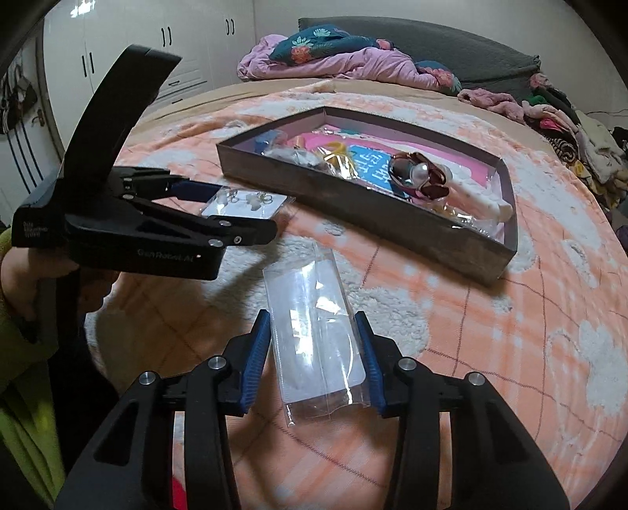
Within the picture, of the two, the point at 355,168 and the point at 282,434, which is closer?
the point at 282,434

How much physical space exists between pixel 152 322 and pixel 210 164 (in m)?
0.227

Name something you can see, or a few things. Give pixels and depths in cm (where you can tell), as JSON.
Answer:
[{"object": "grey box", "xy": [353, 196], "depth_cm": 17.5}, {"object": "clear plastic bag", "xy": [314, 334]}, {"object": "green sleeve", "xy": [29, 408]}]

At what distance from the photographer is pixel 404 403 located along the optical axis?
61mm

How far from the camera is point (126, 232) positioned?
3.17 inches

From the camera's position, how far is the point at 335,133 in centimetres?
35.0

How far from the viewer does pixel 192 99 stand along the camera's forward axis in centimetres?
100.4

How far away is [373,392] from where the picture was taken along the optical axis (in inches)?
2.80

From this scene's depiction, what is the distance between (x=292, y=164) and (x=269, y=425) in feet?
0.613

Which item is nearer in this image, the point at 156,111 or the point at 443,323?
the point at 443,323

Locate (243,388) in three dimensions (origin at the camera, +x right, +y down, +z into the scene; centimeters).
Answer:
(-2.2, 4.3, 6.8)

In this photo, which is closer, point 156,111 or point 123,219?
point 123,219

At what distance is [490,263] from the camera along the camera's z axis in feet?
0.438

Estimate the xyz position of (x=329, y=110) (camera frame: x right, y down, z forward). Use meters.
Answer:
(0.030, -0.256, 0.362)

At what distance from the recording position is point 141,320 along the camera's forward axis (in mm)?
144

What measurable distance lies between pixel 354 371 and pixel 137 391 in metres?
0.086

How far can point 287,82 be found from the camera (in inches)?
42.40

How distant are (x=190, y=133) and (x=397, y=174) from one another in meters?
0.424
